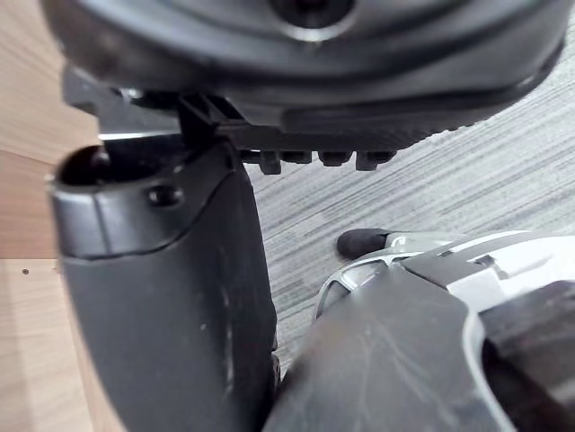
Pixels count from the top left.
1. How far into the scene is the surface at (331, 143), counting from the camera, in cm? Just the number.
7.9
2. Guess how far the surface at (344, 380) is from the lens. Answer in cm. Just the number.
6.7
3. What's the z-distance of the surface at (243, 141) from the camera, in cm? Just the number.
8.3
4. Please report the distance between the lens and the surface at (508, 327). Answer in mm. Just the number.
63
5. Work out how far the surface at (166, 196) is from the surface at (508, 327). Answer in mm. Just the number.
78
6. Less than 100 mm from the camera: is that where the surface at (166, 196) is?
Yes
